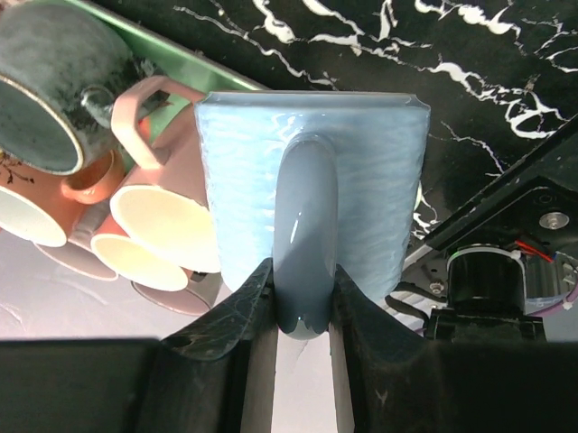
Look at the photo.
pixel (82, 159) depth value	24.9cm
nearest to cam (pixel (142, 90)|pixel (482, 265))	pixel (142, 90)
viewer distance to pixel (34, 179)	29.2cm
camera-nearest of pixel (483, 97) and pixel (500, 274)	pixel (483, 97)
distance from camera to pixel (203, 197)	21.2cm
